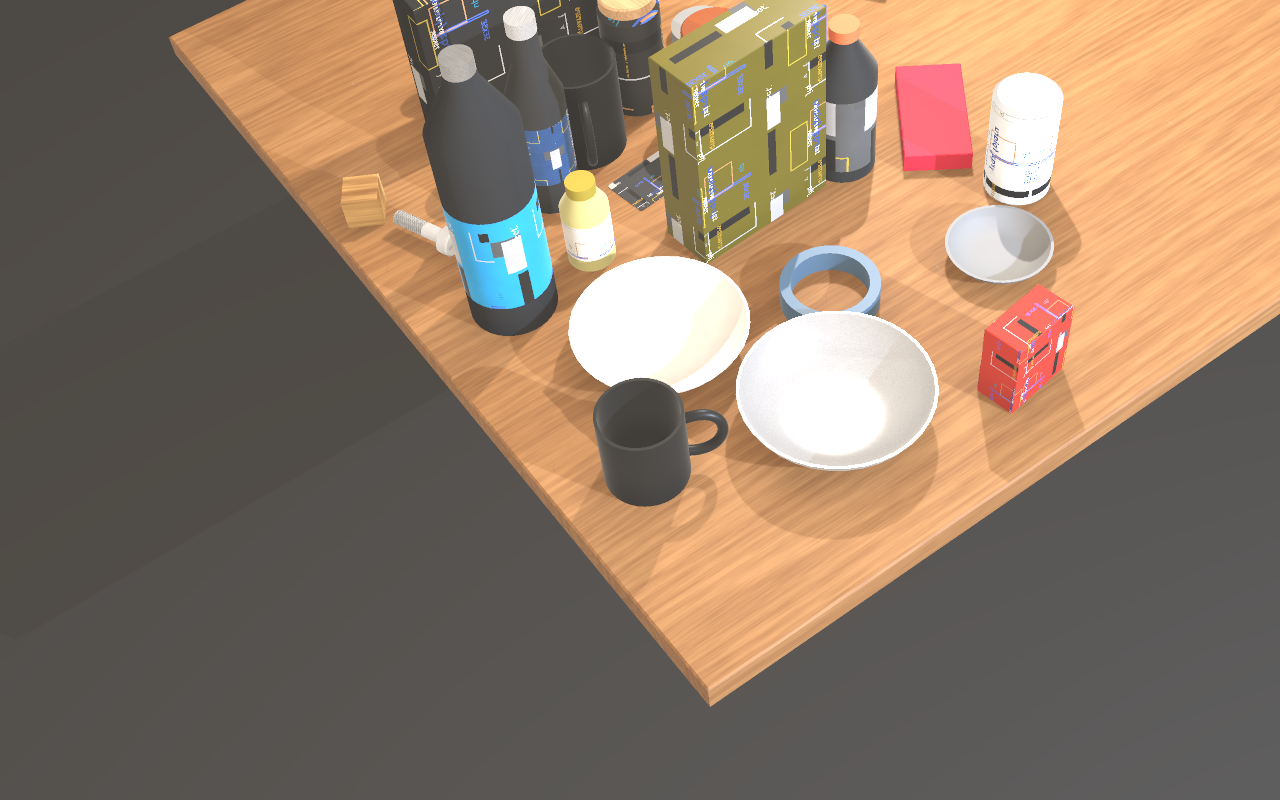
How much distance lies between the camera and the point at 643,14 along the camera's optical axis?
157.7 cm

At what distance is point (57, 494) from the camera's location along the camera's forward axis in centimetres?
225.0

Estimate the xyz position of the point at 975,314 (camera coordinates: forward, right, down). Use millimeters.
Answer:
(1466, 319, -81)

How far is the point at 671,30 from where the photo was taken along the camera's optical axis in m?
1.738

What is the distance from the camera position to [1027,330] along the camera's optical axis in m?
1.337

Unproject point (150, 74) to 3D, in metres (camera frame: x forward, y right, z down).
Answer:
(2.829, -0.898, -0.597)

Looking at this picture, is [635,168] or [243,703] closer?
[635,168]

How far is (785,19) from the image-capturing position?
140.5cm

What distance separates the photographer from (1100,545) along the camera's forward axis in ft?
6.668

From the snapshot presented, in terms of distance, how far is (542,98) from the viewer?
1.490m

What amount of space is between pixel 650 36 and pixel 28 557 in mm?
1214

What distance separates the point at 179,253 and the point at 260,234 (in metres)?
0.135

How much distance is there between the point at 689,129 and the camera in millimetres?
1404

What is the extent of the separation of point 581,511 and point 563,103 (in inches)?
16.39

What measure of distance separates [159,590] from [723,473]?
3.511 ft

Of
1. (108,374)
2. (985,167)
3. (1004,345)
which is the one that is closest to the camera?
(1004,345)

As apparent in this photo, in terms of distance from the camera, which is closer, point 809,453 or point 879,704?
point 809,453
